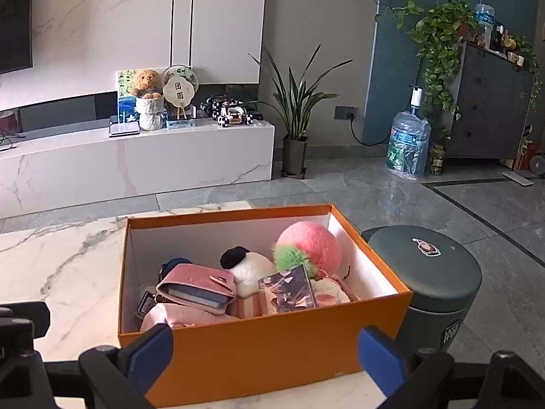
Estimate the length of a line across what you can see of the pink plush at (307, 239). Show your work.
Actual span: about 7.9 cm
Endpoints: (286, 228), (341, 258)
Apparent span = sqrt((341 - 286)^2 + (258 - 228)^2) = 63 px
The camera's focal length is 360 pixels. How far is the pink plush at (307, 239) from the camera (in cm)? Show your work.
Distance = focal length * actual span / apparent span = 360 * 7.9 / 63 = 45.1 cm
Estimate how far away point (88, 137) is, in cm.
150.5
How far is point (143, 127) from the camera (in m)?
1.605
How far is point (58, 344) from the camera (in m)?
0.392
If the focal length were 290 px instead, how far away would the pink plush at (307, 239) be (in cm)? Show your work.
Distance = focal length * actual span / apparent span = 290 * 7.9 / 63 = 36.4 cm
